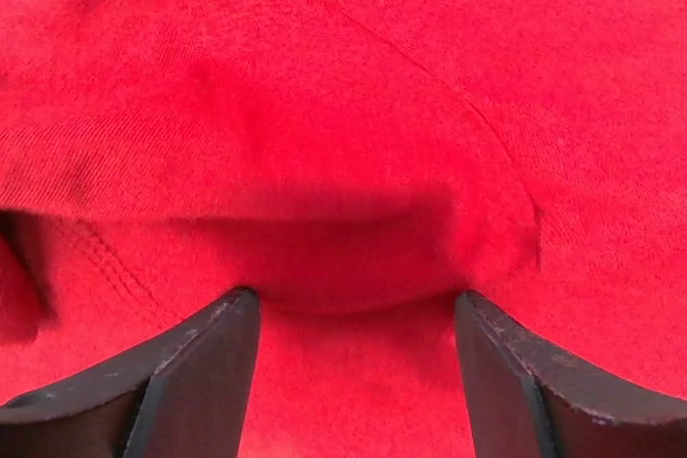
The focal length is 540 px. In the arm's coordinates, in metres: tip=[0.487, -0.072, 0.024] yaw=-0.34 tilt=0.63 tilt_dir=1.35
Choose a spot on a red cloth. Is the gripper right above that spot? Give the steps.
Red cloth: pixel (368, 110)
Where the gripper would land: (355, 296)
Error right in the image ≈ 0.004 m
Error up in the image ≈ 0.050 m
Image right, in the arm's axes = (cos(yaw), sin(yaw)) = (cos(-0.34), sin(-0.34)) = (0.943, -0.333)
Image up, in the arm's axes = (-sin(yaw), cos(yaw)) = (0.333, 0.943)
Move = error right × image right + error up × image up = 0.004 × (0.943, -0.333) + 0.050 × (0.333, 0.943) = (0.020, 0.046) m
New position = tip + move = (0.487, -0.072) + (0.020, 0.046) = (0.507, -0.026) m
Length of the move = √(0.020² + 0.046²) = 0.050 m
Lined up (within 0.02 m)? 0.050 ≥ 0.02, so no
